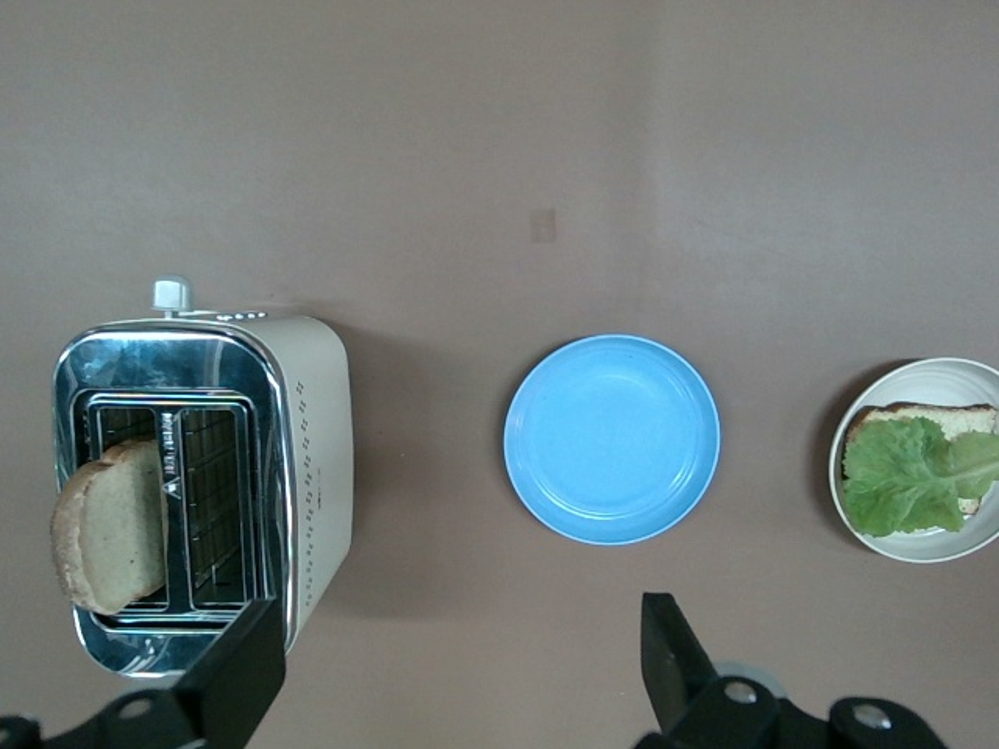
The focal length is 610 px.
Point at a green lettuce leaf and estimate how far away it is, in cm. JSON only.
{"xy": [910, 475], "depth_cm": 55.3}
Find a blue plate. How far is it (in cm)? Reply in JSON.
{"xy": [612, 437], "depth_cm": 57.0}
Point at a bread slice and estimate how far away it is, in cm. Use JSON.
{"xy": [110, 507], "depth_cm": 37.3}
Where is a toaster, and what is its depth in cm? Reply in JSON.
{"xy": [241, 394], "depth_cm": 38.3}
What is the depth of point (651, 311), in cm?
56.0
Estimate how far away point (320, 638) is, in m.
0.60
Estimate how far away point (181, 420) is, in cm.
39.0
